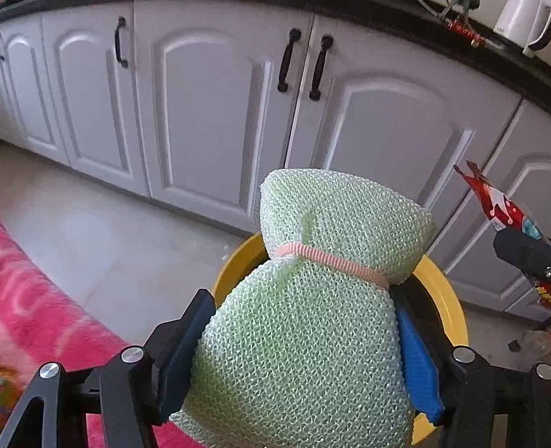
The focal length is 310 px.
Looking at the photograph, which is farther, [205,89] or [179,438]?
[205,89]

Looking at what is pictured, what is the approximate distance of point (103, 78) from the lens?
0.630 m

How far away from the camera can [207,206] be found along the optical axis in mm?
843

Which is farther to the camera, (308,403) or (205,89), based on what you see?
(205,89)

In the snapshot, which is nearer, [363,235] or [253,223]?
[363,235]

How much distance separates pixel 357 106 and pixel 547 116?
37.7 centimetres

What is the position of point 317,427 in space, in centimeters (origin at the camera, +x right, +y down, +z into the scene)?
(1.0, 5.5, 6.9)

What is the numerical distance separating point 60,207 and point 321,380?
1.204 m

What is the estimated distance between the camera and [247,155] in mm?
674

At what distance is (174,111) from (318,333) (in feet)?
2.218

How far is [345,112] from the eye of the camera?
0.527 meters

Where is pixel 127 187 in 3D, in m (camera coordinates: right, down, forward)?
(-0.482, -0.115, 0.911)

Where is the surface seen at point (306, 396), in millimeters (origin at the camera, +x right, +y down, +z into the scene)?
(8, 48, 75)

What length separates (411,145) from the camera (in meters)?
0.526

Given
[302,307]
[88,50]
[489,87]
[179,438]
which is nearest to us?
[302,307]

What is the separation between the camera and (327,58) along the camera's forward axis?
18.36 inches

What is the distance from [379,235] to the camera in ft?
0.357

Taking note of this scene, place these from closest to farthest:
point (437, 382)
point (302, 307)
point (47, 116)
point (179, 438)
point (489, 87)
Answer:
1. point (437, 382)
2. point (302, 307)
3. point (179, 438)
4. point (489, 87)
5. point (47, 116)

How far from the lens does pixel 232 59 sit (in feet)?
1.704

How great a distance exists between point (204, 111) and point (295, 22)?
0.282 metres

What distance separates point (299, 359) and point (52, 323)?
20.6 centimetres

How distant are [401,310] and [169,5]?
2.105 feet

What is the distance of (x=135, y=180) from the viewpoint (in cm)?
87.0
